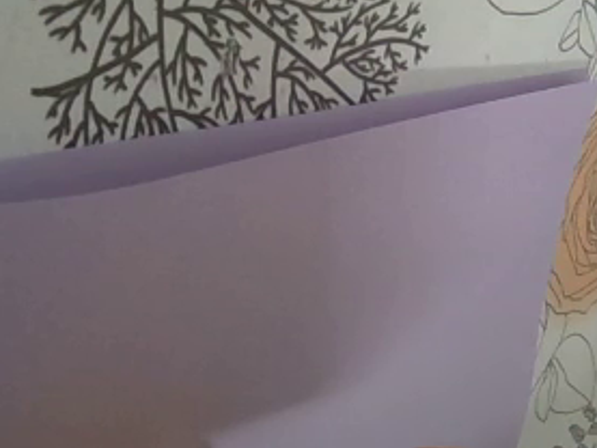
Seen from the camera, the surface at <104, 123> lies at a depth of 7.0 cm.
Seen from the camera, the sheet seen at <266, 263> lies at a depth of 8.8 cm.
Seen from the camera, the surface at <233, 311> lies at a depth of 8.7 cm.
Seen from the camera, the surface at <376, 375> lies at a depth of 10.9 cm.
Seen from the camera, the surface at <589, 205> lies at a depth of 13.7 cm.
